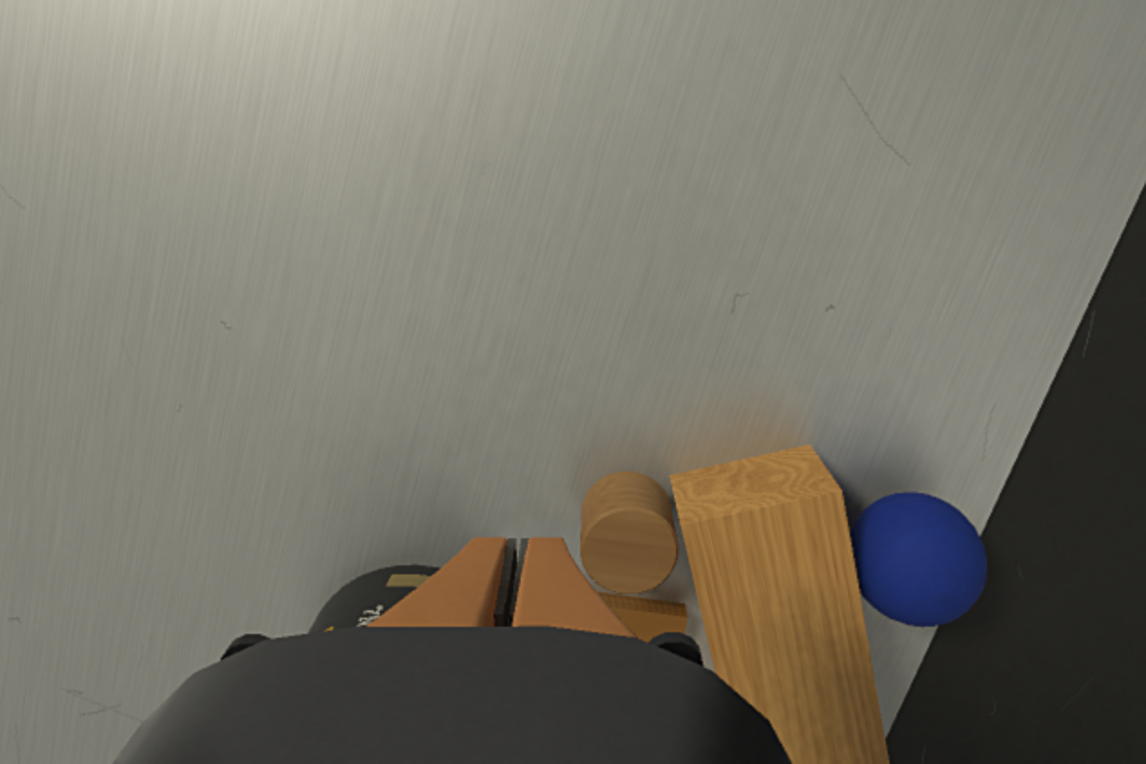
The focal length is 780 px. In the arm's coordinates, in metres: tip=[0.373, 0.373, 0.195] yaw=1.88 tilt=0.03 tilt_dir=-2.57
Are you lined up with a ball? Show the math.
Ball: at (917, 559)
Where the gripper would land: (557, 330)
Offset right in the image: about 0.103 m
Offset up in the image: about -0.057 m
Image right, in the arm's axes = (cos(yaw), sin(yaw)) = (cos(1.88), sin(1.88)) = (-0.304, 0.953)
Image up, in the arm's axes = (-sin(yaw), cos(yaw)) = (-0.953, -0.304)
Move = offset right * image right + offset up * image up = 0.103 * (-0.304, 0.953) + (-0.057) * (-0.953, -0.304) = (0.023, 0.115) m
Target = tip + move = (0.373, 0.373) + (0.023, 0.115) = (0.396, 0.488) m
Length of the move = sqrt(0.023^2 + 0.115^2) = 0.117 m
Lined up (within 0.02 m)? 0.117 >= 0.02, so no
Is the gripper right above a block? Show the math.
Block: at (785, 600)
Where the gripper would land: (557, 330)
Offset right in the image: about 0.067 m
Offset up in the image: about -0.073 m
Image right, in the arm's axes = (cos(yaw), sin(yaw)) = (cos(1.88), sin(1.88)) = (-0.304, 0.953)
Image up, in the arm's axes = (-sin(yaw), cos(yaw)) = (-0.953, -0.304)
Move = offset right * image right + offset up * image up = 0.067 * (-0.304, 0.953) + (-0.073) * (-0.953, -0.304) = (0.049, 0.086) m
Target = tip + move = (0.373, 0.373) + (0.049, 0.086) = (0.422, 0.459) m
Length of the move = sqrt(0.049^2 + 0.086^2) = 0.099 m
Lined up (within 0.02 m)? 0.099 >= 0.02, so no
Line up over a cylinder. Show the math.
Cylinder: at (628, 533)
Where the gripper would land: (557, 330)
Offset right in the image: about 0.021 m
Offset up in the image: about -0.055 m
Image right, in the arm's axes = (cos(yaw), sin(yaw)) = (cos(1.88), sin(1.88)) = (-0.304, 0.953)
Image up, in the arm's axes = (-sin(yaw), cos(yaw)) = (-0.953, -0.304)
Move = offset right * image right + offset up * image up = 0.021 * (-0.304, 0.953) + (-0.055) * (-0.953, -0.304) = (0.046, 0.037) m
Target = tip + move = (0.373, 0.373) + (0.046, 0.037) = (0.419, 0.410) m
Length of the move = sqrt(0.046^2 + 0.037^2) = 0.059 m
Lined up to begin with (within 0.02 m)? 0.059 >= 0.02, so no
